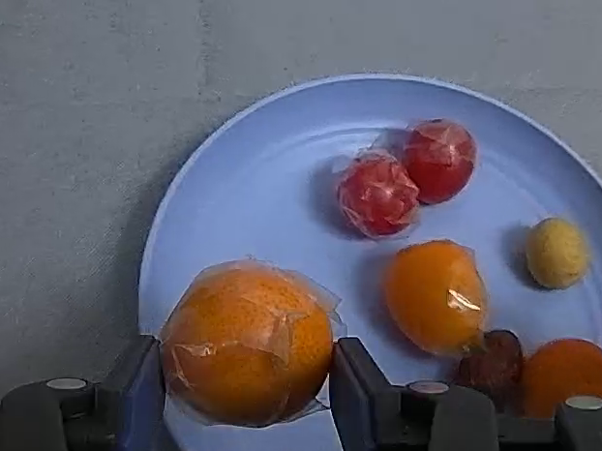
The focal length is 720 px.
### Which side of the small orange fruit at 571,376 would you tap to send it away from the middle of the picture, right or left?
Left.

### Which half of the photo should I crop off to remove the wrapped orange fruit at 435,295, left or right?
Right.

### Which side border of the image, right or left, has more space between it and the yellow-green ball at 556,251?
Left.

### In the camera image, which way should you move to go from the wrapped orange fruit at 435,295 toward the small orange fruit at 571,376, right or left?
Right.

